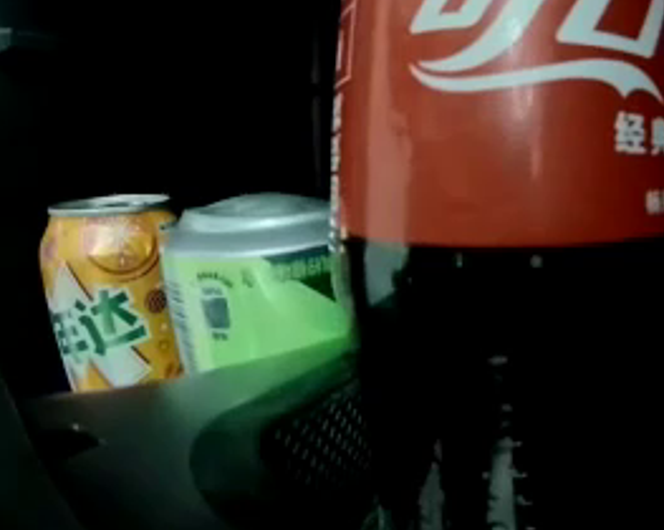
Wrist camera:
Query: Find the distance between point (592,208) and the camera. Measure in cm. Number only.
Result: 6
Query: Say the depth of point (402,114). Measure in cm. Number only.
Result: 7
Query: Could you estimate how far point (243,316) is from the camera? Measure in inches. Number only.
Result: 4
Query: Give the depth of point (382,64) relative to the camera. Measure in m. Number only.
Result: 0.07
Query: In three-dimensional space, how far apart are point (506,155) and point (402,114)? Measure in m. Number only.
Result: 0.02
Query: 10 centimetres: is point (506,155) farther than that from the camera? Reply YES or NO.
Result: NO
